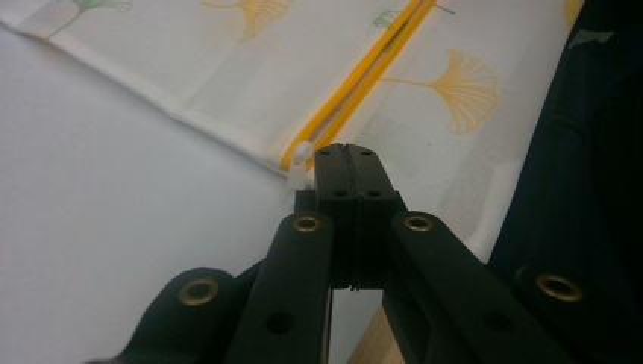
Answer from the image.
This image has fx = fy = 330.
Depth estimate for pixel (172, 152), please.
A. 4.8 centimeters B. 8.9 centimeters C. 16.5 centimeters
C
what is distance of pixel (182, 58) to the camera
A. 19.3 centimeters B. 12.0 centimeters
A
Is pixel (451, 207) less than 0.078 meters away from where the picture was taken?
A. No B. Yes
A
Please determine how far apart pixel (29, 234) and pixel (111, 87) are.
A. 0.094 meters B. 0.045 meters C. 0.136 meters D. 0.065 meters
A
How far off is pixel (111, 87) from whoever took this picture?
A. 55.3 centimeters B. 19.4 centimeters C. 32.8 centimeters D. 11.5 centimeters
B
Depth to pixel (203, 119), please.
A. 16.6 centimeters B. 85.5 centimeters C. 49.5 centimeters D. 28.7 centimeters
A
